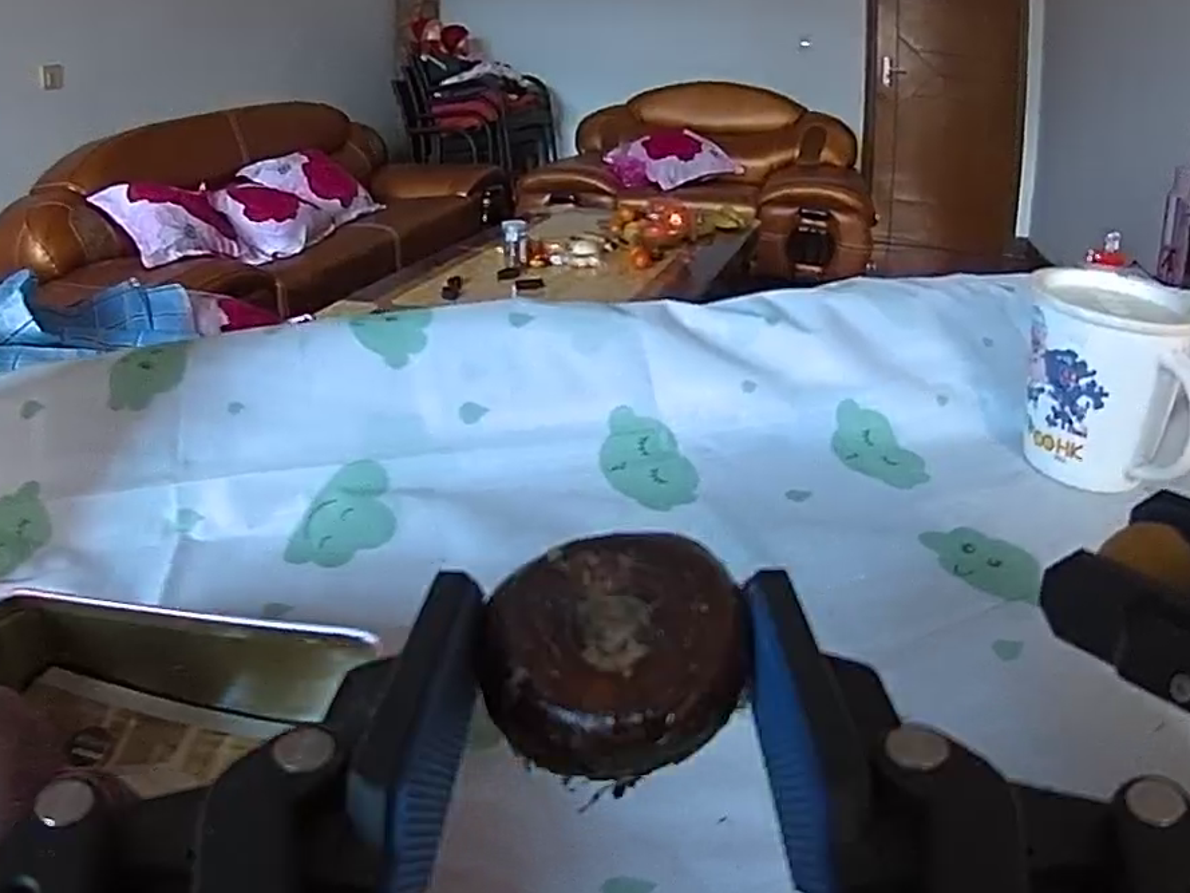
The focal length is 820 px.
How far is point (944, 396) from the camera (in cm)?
43.5
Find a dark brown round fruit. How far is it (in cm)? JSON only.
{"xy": [615, 640], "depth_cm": 10.4}
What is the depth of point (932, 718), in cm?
23.5
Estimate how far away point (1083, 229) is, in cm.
323.0
